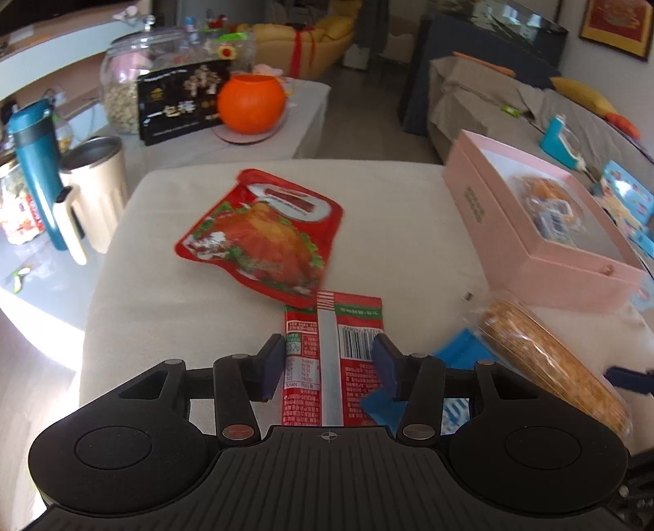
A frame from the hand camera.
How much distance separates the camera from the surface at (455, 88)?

138.8 centimeters.

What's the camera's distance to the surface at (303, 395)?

14.3 centimeters.

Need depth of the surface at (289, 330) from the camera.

16.8 centimeters.

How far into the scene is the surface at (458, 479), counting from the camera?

4.5 centimeters.

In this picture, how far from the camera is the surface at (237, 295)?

18.9 centimeters.

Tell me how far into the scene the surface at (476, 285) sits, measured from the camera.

22.7 centimeters.

